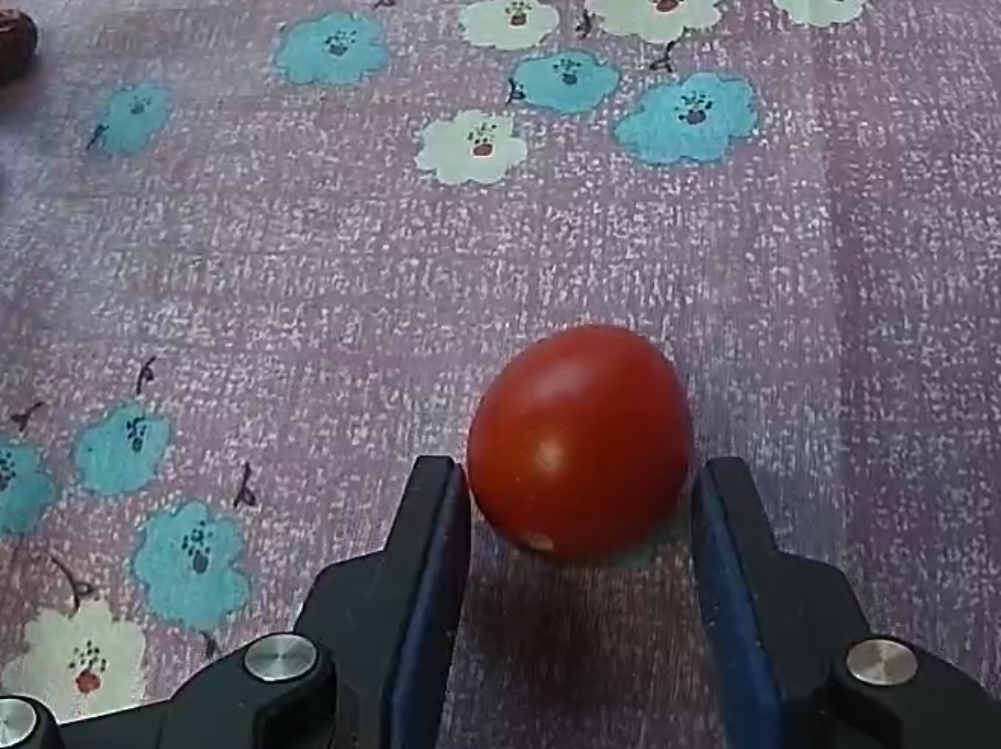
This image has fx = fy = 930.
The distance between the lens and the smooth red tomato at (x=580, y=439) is 11 centimetres.
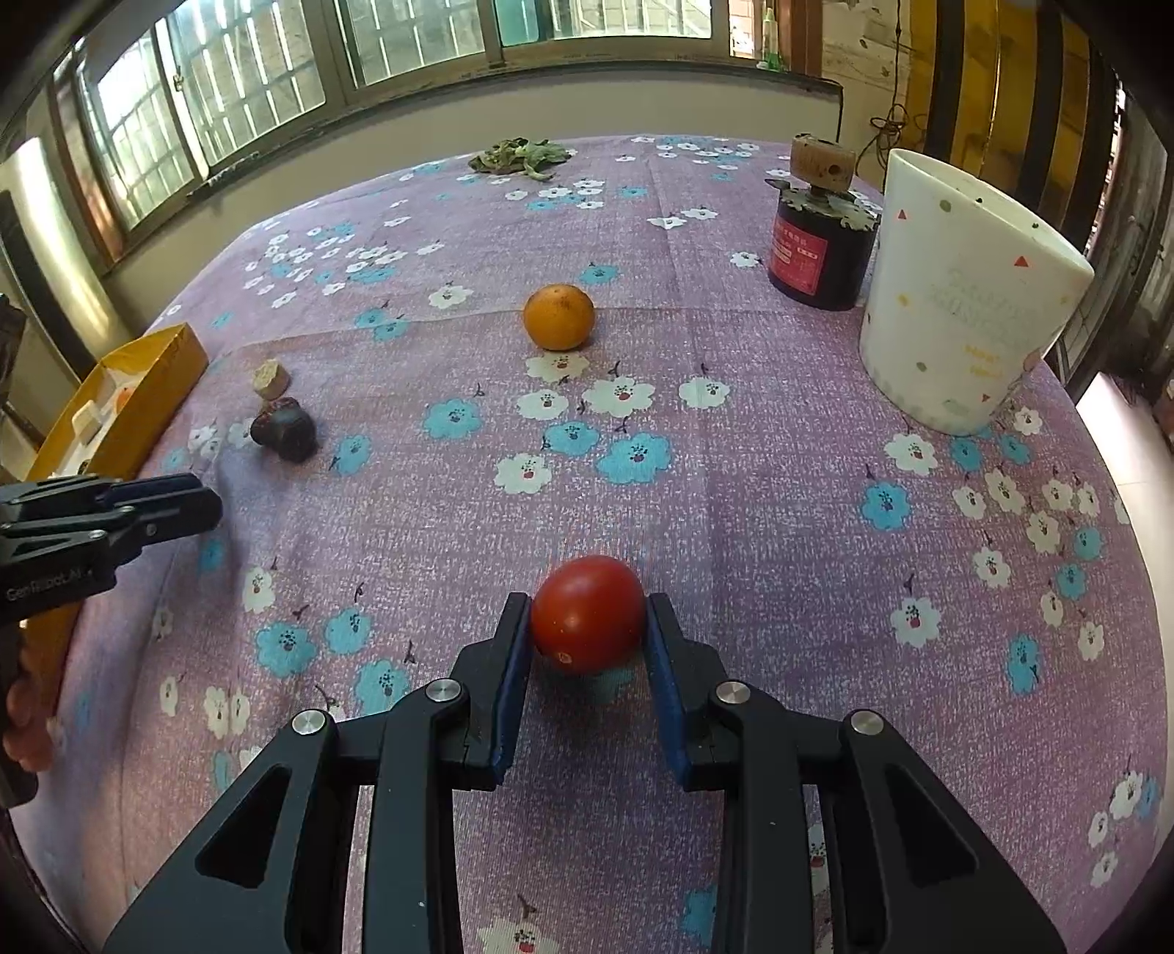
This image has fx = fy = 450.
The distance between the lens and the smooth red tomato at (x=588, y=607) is 10 centimetres.
